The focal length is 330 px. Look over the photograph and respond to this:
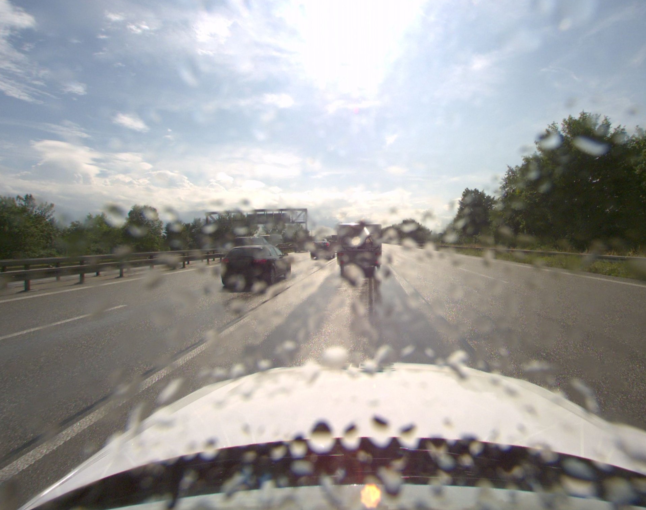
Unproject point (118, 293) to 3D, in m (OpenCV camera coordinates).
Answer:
(-5.99, 1.11, 10.75)

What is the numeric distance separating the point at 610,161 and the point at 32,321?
2692cm

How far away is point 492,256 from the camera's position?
25.0 m

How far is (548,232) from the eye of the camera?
28.3 m

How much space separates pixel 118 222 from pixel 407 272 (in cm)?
6642

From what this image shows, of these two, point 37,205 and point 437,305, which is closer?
point 437,305

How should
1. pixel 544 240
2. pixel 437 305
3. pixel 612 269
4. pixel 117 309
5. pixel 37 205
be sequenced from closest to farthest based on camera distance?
pixel 437 305 → pixel 117 309 → pixel 612 269 → pixel 544 240 → pixel 37 205

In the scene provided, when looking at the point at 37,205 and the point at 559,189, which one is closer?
the point at 559,189

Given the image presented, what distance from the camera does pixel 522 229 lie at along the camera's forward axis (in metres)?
28.6

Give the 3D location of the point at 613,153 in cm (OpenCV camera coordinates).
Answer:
(1807, -619, 1799)

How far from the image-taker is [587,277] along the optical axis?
461 inches

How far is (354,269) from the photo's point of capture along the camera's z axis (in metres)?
15.5

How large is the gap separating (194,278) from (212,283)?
7.04 feet

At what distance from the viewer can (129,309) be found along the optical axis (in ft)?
26.9

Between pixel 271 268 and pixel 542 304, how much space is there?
8.36m

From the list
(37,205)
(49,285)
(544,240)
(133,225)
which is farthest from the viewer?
(133,225)

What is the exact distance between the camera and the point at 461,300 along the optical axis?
7946 millimetres

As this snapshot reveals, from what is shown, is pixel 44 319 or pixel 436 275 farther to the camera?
pixel 436 275

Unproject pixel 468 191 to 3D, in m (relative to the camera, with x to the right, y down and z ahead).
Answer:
(21.03, -9.02, 44.55)

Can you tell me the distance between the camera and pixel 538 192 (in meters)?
23.5

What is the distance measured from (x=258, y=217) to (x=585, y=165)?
189 ft

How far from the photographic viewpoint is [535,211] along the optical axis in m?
26.2

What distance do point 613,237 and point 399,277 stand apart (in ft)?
47.7
